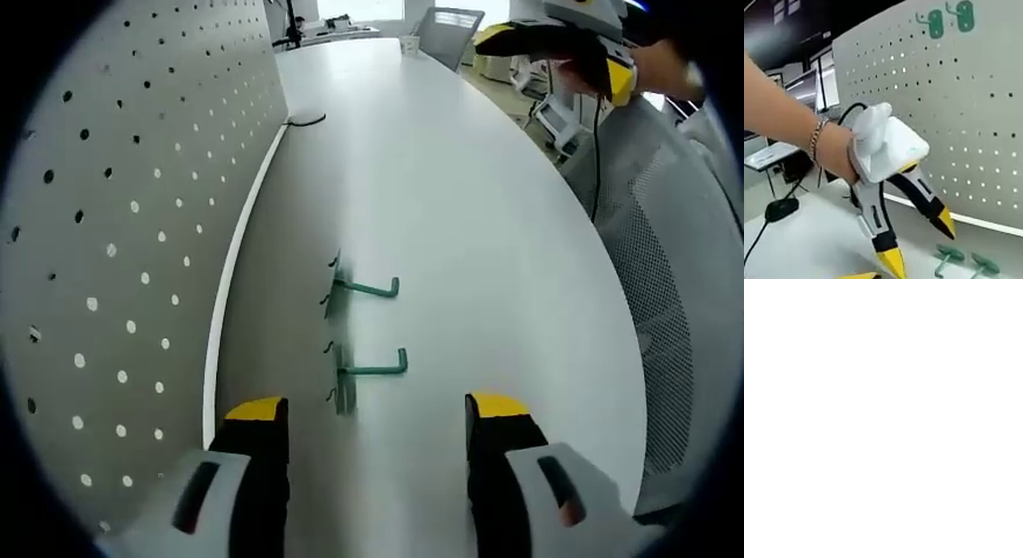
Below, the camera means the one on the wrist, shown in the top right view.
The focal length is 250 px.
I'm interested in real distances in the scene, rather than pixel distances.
Question: Quick check: how far is pixel <882, 105> from pixel <1019, 211>?
Answer: Approximately 23.5 centimetres

Question: Quick check: how far is pixel <979, 59> from pixel <921, 163>?
Answer: Approximately 20.8 centimetres

Question: Quick check: how far is pixel <813, 99> from pixel <1015, 267>?
Answer: Approximately 79.4 centimetres

Question: From where this photo was taken, how far away is pixel <979, 59>?
Answer: Approximately 29.1 centimetres

Question: Tell which is farther away: pixel <882, 105> or pixel <813, 99>.
Answer: Pixel <813, 99>

Question: Relative to pixel <1015, 267>, how far back does pixel <921, 163> sit?
Answer: Approximately 18.2 centimetres

Question: How far does pixel <781, 238> lie from the point of view of this shot?
Answer: Approximately 46.2 centimetres

Question: Pixel <1019, 211>: more than 58 centimetres from the lens or not?
Answer: No

